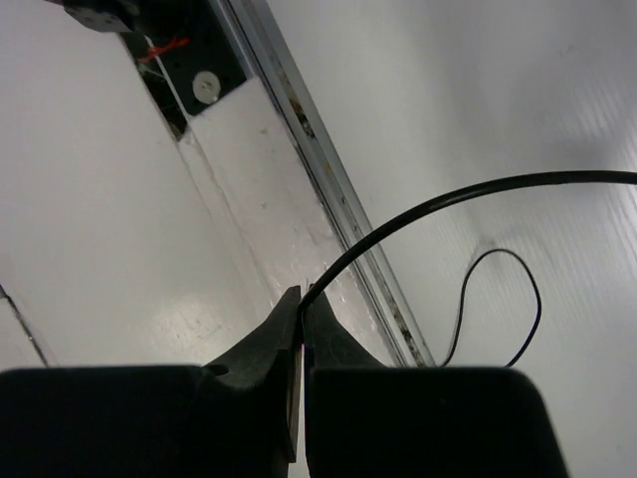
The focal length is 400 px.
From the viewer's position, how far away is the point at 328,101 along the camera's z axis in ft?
1.129

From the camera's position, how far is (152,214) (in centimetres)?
44.1

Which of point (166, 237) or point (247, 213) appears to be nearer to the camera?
point (247, 213)

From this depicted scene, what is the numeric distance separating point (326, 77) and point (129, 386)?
1.132 ft

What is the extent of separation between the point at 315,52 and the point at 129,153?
0.237 metres

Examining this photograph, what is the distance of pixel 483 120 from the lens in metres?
0.305

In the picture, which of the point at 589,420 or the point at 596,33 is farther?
the point at 589,420

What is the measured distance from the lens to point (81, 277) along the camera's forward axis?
501 millimetres

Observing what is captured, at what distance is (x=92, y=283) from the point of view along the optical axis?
1.632 feet

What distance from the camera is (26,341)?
561mm

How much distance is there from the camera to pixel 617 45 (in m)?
0.267

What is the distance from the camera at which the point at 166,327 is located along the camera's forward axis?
1.540 feet

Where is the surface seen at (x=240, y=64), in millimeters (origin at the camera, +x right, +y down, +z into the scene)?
(-73, -163, 358)

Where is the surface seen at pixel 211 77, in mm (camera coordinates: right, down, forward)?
(-103, -156, 370)

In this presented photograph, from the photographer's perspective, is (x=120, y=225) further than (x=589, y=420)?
Yes

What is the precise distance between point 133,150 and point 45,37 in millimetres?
165

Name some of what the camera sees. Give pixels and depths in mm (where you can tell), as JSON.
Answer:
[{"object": "thin dark cable", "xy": [448, 198]}, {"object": "metal rail", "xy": [339, 190], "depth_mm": 359}]

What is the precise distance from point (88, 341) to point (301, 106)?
0.423m
